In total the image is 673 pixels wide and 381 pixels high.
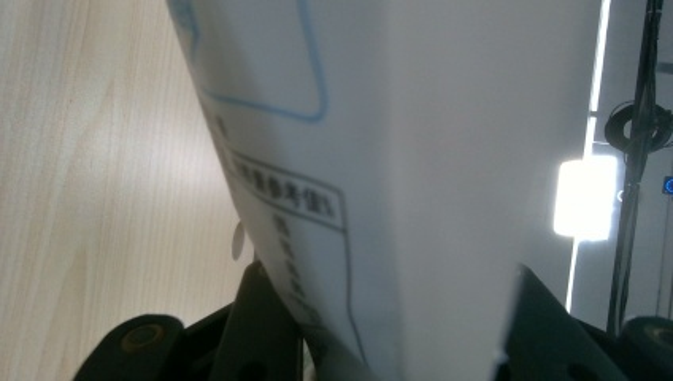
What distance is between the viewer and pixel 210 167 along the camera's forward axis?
0.998ft

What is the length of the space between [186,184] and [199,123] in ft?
0.166

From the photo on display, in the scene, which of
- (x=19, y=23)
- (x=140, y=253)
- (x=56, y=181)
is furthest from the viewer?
(x=140, y=253)

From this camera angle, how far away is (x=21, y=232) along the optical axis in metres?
0.134

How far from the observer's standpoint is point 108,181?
178 mm

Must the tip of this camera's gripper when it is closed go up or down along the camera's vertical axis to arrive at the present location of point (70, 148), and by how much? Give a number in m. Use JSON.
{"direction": "up", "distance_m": 0.027}

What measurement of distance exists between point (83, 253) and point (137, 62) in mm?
105

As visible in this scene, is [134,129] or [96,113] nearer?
[96,113]

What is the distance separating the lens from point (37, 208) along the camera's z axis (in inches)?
5.48

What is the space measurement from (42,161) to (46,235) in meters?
0.032

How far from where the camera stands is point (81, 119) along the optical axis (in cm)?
15.6

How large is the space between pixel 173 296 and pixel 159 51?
0.580ft

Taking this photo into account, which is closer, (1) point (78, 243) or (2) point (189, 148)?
(1) point (78, 243)

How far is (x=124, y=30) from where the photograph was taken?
17.7 centimetres

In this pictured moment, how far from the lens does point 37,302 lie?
144mm

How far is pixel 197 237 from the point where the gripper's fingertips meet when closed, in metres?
0.226

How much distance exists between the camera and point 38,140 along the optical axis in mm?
136

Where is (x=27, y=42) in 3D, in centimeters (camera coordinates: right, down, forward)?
(-11.4, -5.6, 12.8)

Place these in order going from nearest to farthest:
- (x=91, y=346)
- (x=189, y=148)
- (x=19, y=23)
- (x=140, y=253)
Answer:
(x=19, y=23)
(x=91, y=346)
(x=140, y=253)
(x=189, y=148)

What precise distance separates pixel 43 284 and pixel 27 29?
0.103 m

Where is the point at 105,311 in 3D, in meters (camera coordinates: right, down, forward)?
(-0.126, 0.066, 0.187)

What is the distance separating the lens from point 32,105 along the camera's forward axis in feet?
0.433

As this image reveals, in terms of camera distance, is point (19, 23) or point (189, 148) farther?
point (189, 148)

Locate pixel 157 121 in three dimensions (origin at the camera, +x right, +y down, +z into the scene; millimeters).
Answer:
(-112, -45, 217)

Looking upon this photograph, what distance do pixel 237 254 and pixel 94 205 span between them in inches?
10.05

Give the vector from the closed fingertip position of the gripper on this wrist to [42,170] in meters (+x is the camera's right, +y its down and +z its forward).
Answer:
(-0.129, -0.017, 0.027)
